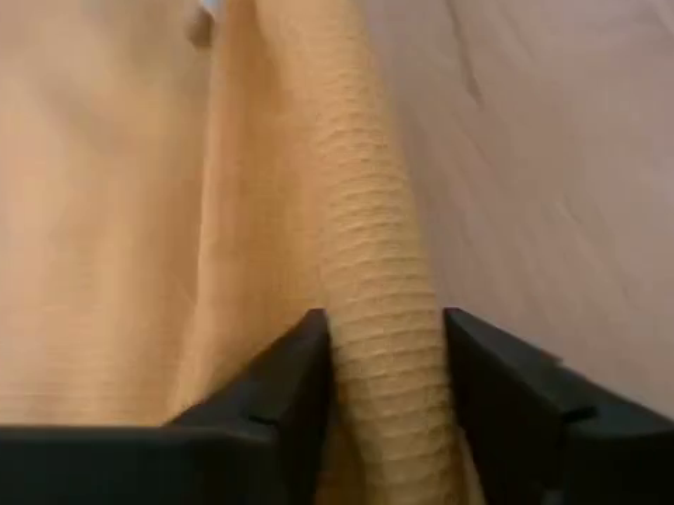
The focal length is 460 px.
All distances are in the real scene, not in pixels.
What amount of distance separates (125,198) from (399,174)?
9.5cm

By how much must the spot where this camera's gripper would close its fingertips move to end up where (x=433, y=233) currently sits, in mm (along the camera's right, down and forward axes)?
(18, -26, 30)

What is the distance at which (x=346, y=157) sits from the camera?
110mm

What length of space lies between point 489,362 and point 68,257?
130 millimetres

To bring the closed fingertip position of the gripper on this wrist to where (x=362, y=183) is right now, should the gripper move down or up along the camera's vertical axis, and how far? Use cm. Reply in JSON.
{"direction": "up", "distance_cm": 3.7}

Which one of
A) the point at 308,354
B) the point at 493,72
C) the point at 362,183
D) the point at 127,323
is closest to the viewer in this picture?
the point at 308,354

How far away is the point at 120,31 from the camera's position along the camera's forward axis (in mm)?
192

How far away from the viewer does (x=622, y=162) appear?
14.4 cm

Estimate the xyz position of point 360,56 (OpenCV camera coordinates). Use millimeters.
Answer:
(6, -53, 123)

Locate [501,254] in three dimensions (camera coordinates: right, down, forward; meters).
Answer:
(0.049, 0.001, 0.133)

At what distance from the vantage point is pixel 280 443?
0.059 m

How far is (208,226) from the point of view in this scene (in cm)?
12.6

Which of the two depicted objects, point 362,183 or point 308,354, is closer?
point 308,354

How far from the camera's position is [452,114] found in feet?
0.527

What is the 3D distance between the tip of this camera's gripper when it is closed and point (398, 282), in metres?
0.019

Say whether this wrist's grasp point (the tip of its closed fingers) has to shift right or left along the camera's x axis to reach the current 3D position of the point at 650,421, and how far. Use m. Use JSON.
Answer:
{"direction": "right", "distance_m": 0.028}

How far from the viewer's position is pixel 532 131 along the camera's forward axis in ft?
0.502

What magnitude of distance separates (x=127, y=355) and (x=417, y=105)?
0.126 meters

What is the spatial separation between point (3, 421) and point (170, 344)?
50mm

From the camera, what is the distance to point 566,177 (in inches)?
5.64

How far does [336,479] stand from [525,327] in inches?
2.54

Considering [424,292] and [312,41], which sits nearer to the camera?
[424,292]

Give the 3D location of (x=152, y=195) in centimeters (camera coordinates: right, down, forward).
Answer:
(-6.1, -1.9, 15.2)

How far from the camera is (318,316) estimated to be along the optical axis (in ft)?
0.331

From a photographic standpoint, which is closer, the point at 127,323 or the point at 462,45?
the point at 127,323

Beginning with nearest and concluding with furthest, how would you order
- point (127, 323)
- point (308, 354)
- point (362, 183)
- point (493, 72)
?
point (308, 354) → point (362, 183) → point (127, 323) → point (493, 72)

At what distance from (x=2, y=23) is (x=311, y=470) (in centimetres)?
23.9
